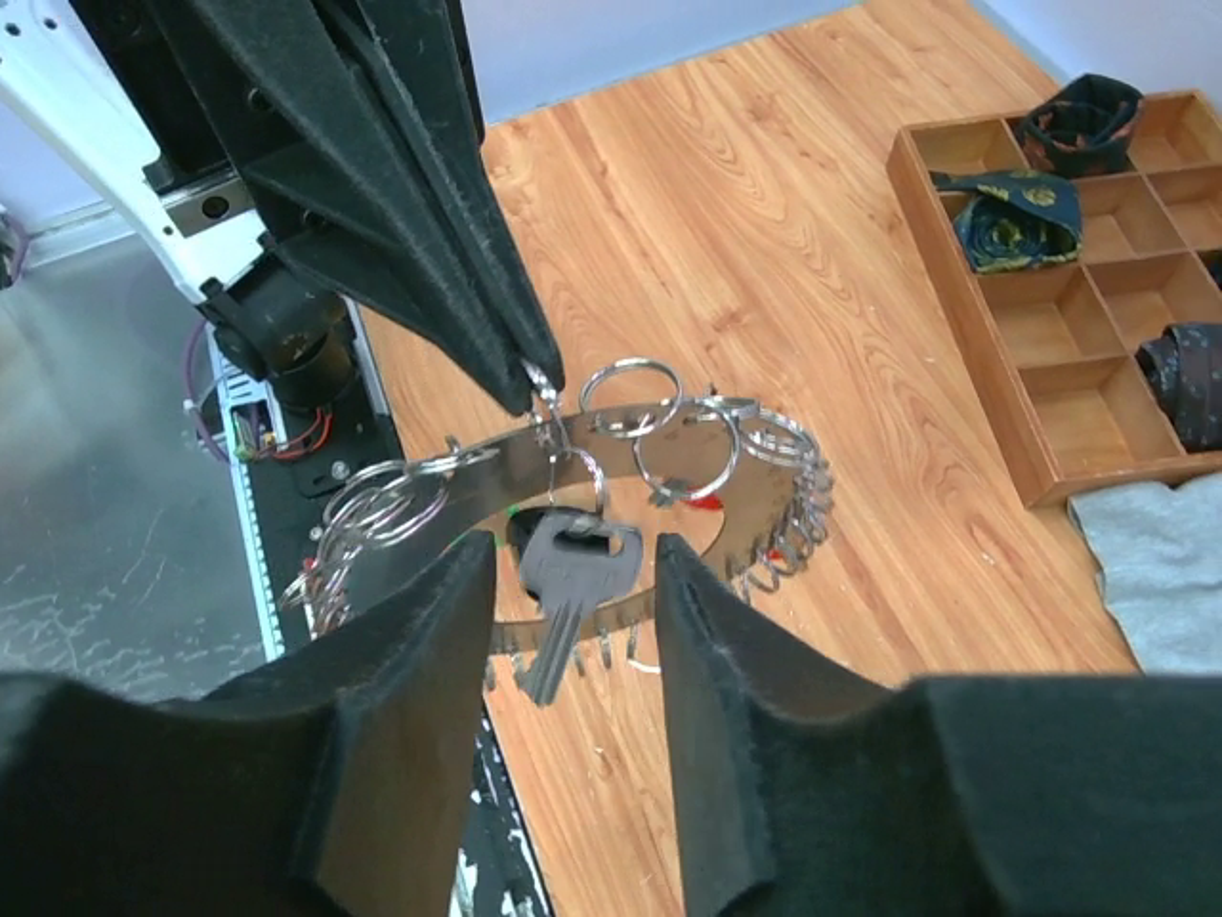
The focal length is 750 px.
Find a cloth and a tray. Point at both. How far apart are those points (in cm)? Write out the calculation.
Cloth: pixel (1079, 134), depth ≈ 60.8 cm
Tray: pixel (1051, 335), depth ≈ 58.3 cm
Offset in the image plane ≈ 17.4 cm
Depth offset = 60.8 - 58.3 = 2.5 cm
Distance = √(offset in the image plane² + depth offset²) = √(17.4² + 2.5²) = 17.6 cm
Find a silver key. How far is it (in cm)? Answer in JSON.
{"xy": [575, 577], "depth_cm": 15.8}
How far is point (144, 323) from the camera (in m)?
0.659
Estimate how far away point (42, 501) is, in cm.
57.8
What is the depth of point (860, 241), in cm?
64.7
